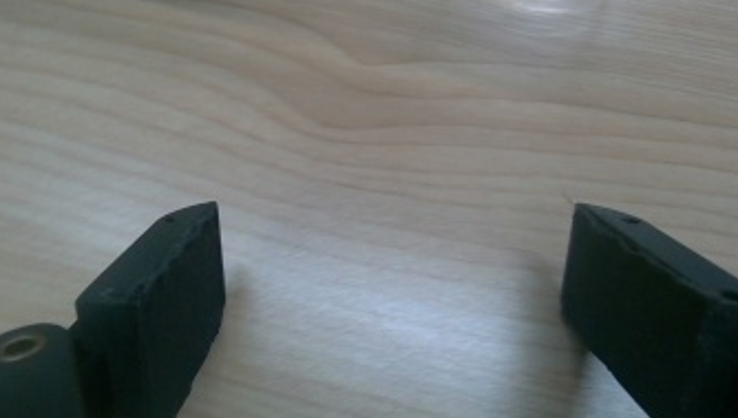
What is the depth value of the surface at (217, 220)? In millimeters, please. About 87 mm.
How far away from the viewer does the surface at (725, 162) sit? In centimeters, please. The camera is 12.5 cm from the surface at (725, 162).
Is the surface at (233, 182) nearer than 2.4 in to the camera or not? Nope.
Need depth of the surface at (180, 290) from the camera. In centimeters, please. Around 7.2 cm.
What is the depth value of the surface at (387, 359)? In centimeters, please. Around 10.0 cm.
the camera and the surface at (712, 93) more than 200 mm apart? Nope.
